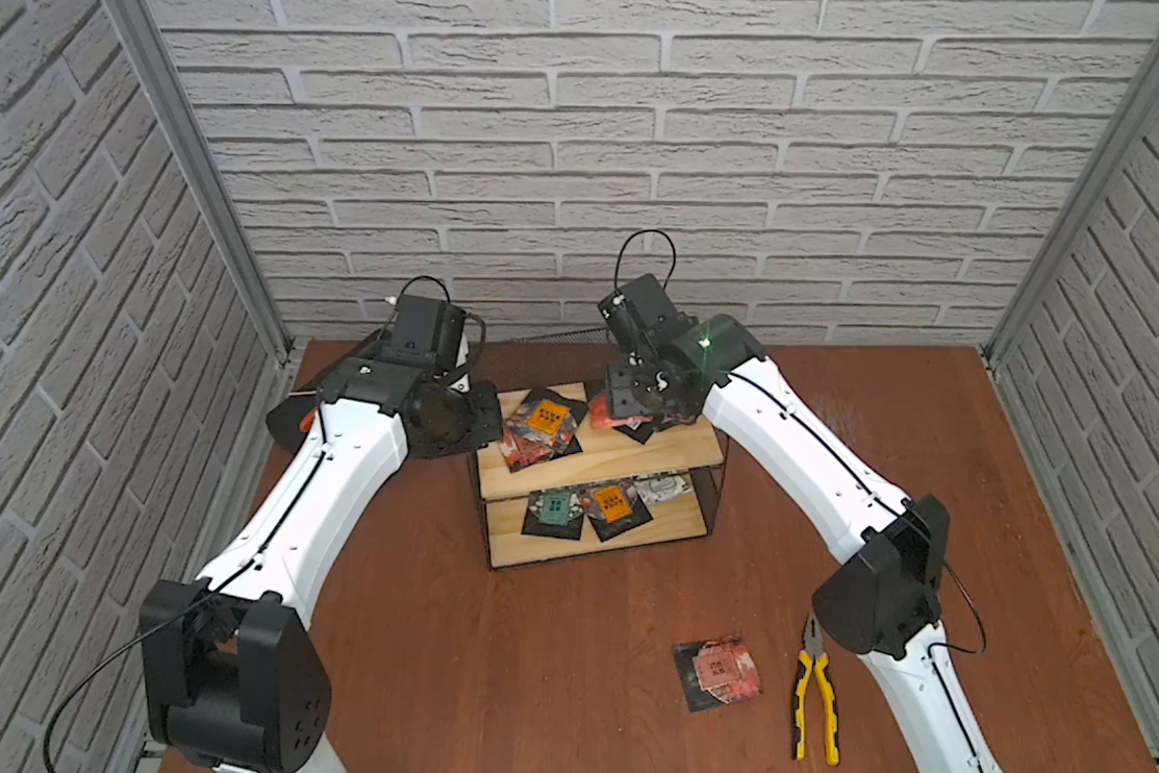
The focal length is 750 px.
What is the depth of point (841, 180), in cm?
103.7
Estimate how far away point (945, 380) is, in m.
1.20
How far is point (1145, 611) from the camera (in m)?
0.94
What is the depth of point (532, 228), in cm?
110.3
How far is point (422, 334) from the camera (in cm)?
66.4
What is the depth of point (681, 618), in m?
0.94
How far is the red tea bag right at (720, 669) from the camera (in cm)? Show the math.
Endpoints: (683, 680), (756, 658)
Actual size ≈ 9.1 cm
Size in the image = √((756 - 683)² + (680 - 658)²) = 76 px
Distance = focal length × actual size / size in the image = 750 × 9.1 / 76 = 89.8 cm
